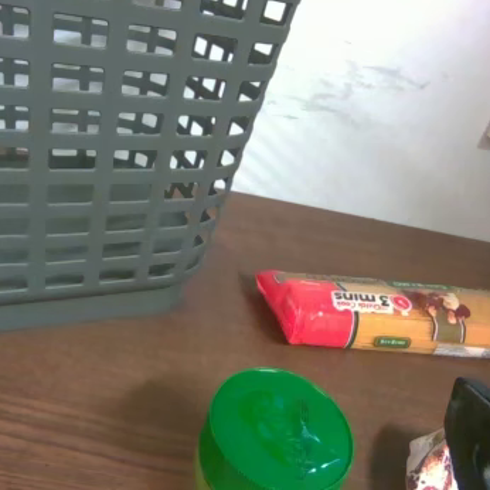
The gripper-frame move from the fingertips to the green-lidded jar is 2.7cm to the right, 8.8cm down and 6.7cm forward.
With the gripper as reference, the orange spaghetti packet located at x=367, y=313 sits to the right.
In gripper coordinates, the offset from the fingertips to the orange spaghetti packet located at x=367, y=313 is 12.6cm to the right, 14.5cm down and 24.4cm forward.
